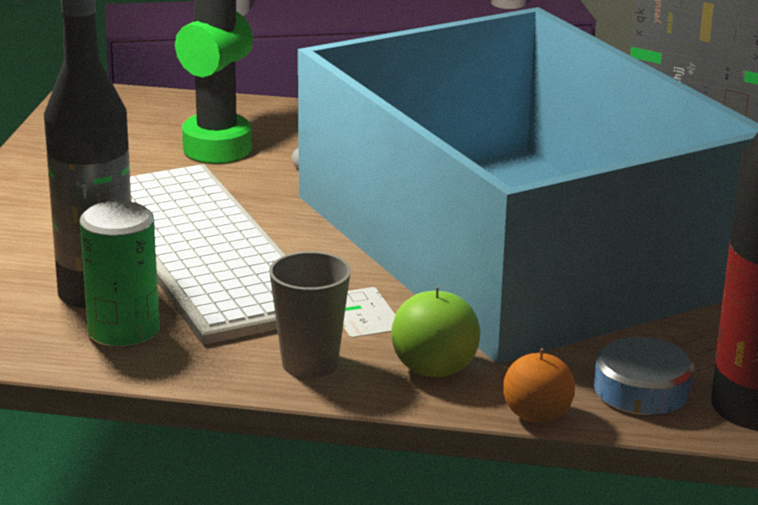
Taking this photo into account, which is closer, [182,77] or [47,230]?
[47,230]

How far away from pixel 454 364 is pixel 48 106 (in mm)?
439

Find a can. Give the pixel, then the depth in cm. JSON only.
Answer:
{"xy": [643, 376], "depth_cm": 147.7}

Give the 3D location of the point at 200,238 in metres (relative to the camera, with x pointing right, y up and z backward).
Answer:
(-0.180, 0.014, -1.742)

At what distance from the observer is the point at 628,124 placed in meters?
1.801

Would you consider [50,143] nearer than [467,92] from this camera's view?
Yes

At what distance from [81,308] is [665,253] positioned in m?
0.554

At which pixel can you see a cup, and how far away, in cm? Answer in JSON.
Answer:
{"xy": [309, 310], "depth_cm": 149.2}

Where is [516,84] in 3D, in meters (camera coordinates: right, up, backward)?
(0.155, 0.190, -1.940)

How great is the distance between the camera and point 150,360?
5.102 feet

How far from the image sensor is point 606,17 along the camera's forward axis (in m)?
4.300

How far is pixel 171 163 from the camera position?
1.942 metres

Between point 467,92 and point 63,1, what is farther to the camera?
point 467,92

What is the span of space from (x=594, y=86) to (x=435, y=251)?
33.4 centimetres

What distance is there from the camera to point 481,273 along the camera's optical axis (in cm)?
155.1

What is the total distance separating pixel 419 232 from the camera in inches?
64.53

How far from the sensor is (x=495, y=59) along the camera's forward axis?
1911mm

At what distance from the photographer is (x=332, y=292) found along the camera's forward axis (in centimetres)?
149.0

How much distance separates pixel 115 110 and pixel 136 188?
27.9cm
